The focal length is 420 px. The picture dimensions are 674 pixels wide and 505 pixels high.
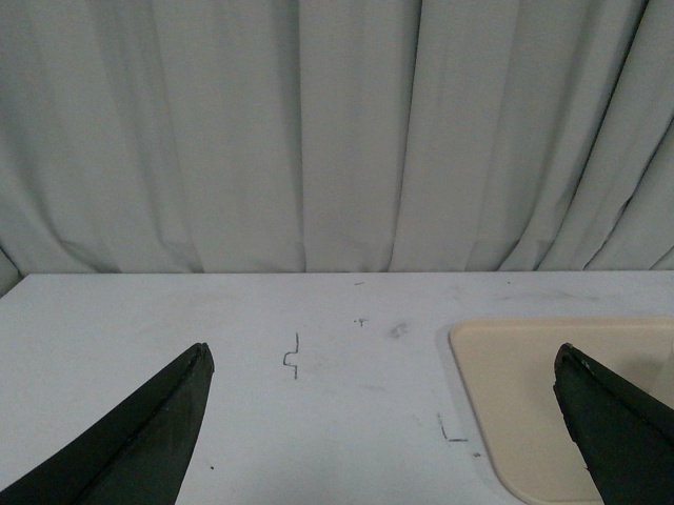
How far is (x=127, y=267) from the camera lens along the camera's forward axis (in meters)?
0.588

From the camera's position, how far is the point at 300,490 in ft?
1.075

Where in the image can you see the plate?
(527, 389)

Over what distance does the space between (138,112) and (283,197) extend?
18.3cm

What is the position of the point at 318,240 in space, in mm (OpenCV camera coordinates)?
(-24, -24, 557)

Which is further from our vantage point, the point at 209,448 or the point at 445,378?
the point at 445,378

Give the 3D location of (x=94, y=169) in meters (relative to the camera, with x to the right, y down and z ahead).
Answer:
(-0.279, -0.102, 0.480)

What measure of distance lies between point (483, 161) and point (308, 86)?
8.65 inches

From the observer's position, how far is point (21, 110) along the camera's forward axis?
1.483ft

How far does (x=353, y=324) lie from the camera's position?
50.6 cm

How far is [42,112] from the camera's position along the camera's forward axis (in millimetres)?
451

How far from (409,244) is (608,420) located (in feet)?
1.599

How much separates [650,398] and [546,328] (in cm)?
46.2

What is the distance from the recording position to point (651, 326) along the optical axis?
1.652 ft

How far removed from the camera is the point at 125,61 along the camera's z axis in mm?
424

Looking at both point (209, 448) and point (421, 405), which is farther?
point (421, 405)

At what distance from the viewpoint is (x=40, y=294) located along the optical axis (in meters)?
0.562
